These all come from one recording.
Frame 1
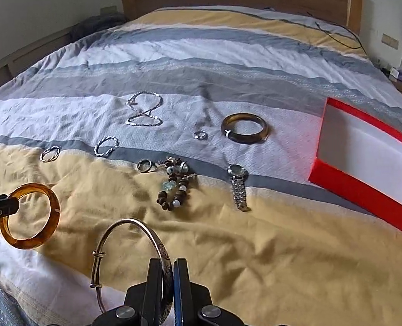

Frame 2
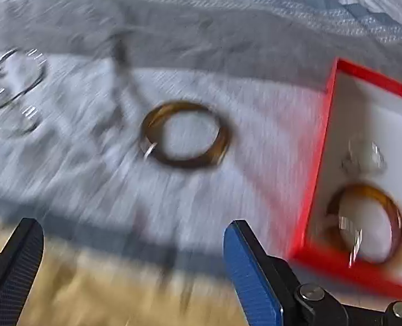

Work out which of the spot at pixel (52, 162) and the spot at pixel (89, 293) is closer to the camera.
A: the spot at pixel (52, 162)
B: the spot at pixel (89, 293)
B
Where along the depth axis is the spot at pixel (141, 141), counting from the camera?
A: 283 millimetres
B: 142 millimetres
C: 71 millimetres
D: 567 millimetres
A
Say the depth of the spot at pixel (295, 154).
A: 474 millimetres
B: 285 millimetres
B
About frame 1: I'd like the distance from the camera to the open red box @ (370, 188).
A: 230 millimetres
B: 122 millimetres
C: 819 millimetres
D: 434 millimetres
A
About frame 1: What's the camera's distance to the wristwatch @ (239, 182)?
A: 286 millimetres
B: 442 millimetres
A
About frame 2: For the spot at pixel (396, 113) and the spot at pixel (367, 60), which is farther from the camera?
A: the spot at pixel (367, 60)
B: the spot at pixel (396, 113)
A
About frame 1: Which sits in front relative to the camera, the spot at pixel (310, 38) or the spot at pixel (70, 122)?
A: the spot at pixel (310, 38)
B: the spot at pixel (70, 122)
B
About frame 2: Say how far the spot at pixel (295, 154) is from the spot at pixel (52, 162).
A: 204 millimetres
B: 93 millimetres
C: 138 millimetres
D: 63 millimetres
A
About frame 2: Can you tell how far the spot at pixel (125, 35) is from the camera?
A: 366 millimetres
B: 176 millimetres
A
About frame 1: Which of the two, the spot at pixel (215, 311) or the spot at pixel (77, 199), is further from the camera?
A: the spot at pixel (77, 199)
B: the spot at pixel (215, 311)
A
